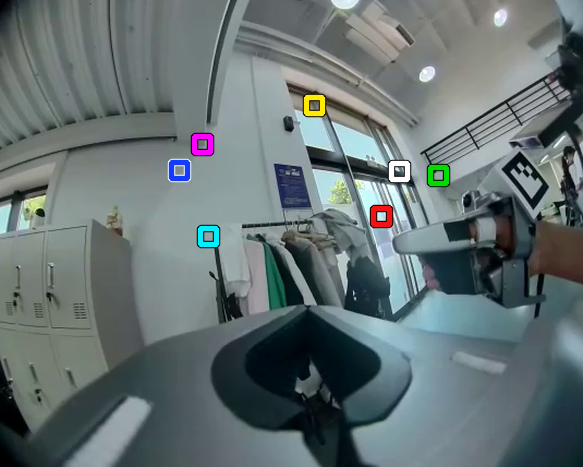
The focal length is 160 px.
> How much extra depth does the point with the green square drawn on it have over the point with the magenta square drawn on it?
About 9.3ft.
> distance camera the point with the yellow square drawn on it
About 9.5ft.
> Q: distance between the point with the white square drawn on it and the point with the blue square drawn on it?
About 14.5ft.
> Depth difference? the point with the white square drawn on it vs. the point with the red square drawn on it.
About 2.7ft.
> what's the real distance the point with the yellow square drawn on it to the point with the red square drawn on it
About 8.8ft.
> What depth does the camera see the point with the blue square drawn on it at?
About 3.5ft.
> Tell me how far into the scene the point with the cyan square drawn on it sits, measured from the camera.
About 3.5ft.
